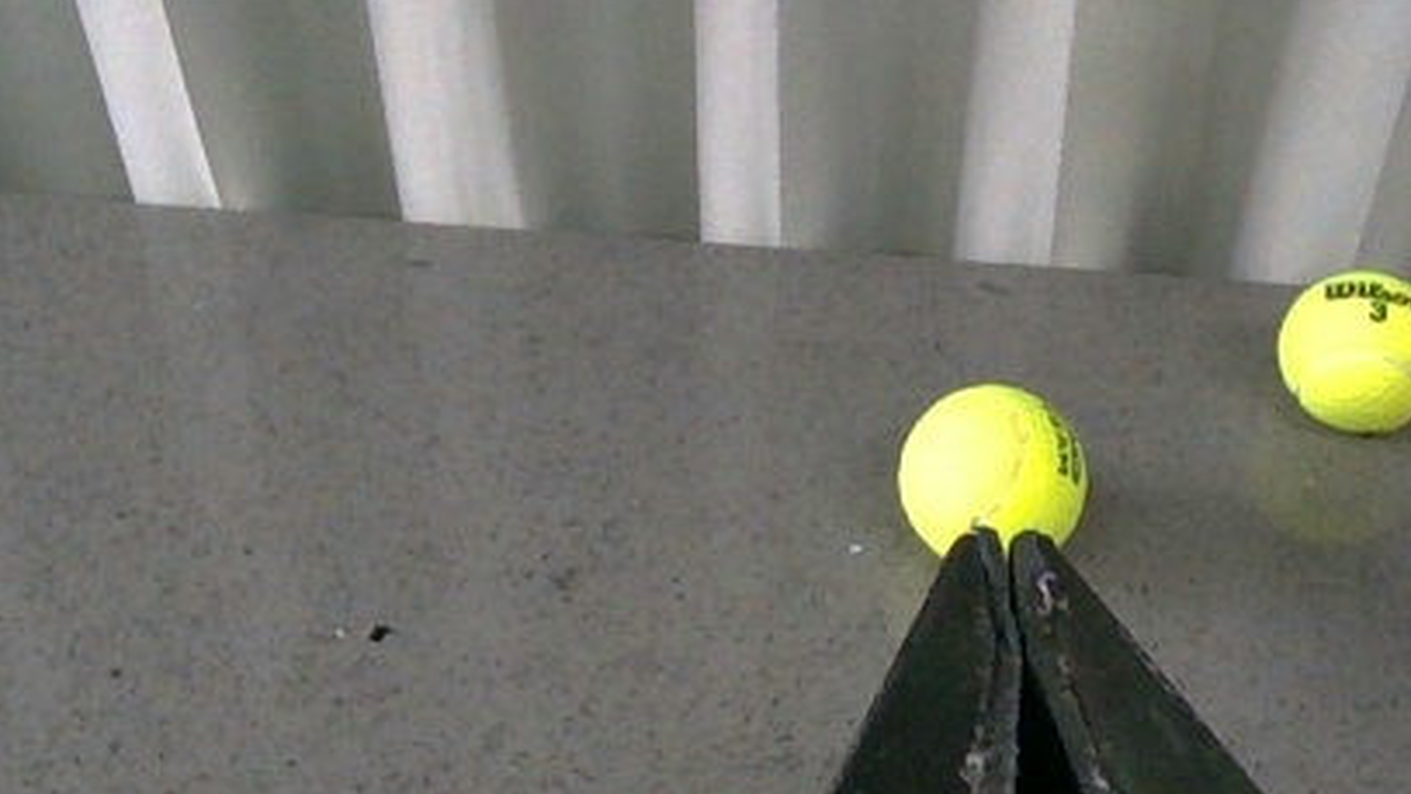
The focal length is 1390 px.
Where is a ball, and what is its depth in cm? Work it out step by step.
Pixel: (1360, 331)
Edge pixels: (1364, 272), (1364, 431)
Span in the image = 431 - 272 = 159 px
Real span ≈ 6.7 cm
Depth = focal length · real span / span in the image = 1390 · 6.7 / 159 = 58.6 cm
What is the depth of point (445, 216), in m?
0.715
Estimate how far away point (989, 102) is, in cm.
66.3
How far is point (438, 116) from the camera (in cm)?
68.1
